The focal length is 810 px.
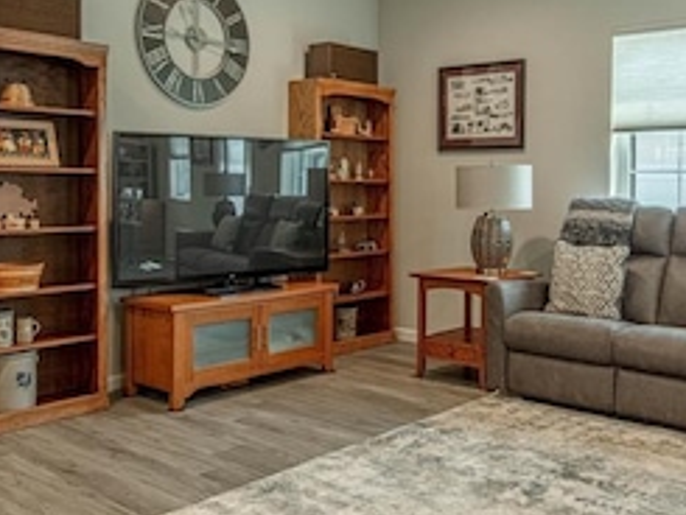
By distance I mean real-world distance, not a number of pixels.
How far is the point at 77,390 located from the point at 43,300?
19.9 inches

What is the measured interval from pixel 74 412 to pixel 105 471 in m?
0.86

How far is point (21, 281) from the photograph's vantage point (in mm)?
3956

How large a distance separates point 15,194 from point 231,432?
63.3 inches

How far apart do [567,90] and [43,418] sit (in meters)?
3.55

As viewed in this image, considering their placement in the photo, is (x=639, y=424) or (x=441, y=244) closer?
(x=639, y=424)

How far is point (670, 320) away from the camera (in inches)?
168

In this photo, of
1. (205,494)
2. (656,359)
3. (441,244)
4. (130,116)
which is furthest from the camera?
(441,244)

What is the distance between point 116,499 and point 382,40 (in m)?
4.04

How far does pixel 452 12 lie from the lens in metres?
5.59

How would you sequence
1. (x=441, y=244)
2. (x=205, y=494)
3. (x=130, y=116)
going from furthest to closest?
(x=441, y=244) > (x=130, y=116) > (x=205, y=494)

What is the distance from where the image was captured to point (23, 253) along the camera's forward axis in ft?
13.9

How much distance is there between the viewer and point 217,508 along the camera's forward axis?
302cm

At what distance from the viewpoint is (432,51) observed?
5.72 m

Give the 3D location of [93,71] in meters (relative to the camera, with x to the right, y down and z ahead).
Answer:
(-1.27, -0.97, 4.14)

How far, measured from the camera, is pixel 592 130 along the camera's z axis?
497 cm

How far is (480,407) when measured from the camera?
4.25m

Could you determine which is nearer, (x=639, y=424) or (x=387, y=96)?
(x=639, y=424)

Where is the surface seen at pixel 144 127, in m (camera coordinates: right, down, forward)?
(-1.13, -0.76, 4.67)

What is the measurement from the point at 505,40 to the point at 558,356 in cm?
226

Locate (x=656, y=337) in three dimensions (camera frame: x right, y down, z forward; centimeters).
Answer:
(151, 37, 388)

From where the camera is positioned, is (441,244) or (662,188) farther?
(441,244)

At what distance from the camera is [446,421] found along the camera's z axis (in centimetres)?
401
